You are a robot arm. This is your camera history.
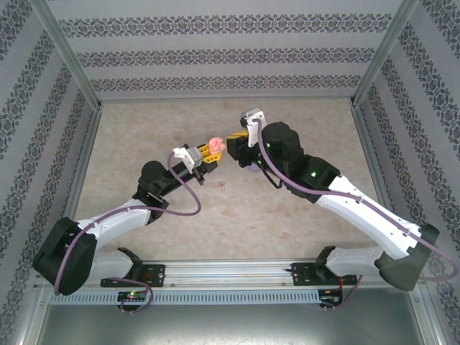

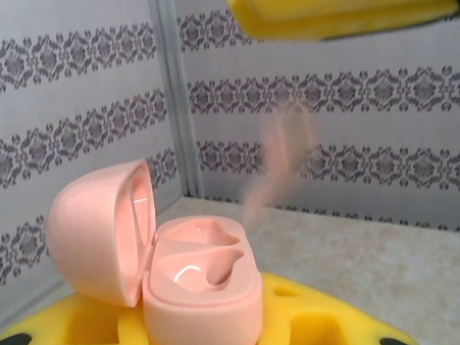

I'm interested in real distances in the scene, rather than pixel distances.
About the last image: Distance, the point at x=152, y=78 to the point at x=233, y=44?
18.1 cm.
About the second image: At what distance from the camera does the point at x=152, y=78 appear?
81.3 cm.
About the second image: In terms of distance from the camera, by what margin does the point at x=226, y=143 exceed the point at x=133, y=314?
79.0 cm.
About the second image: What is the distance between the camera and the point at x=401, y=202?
72.1 cm.
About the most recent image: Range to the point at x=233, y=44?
76.3 cm.
